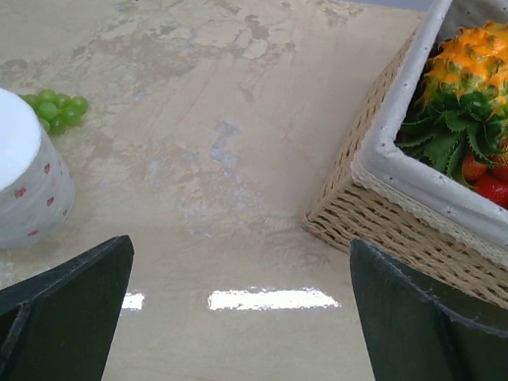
Suppose a grasp at the current spot misses the bare white paper towel roll. Seen from the camera, which side of the empty grasp is the bare white paper towel roll on, left or right?
left
To push the bare white paper towel roll off the nearer of the photo's left and right edges, which side of it do I poke, left or right?
right
If you push the wicker basket at pixel [347, 212] toward the centre of the photo, on which side of it are you, left or right?
right
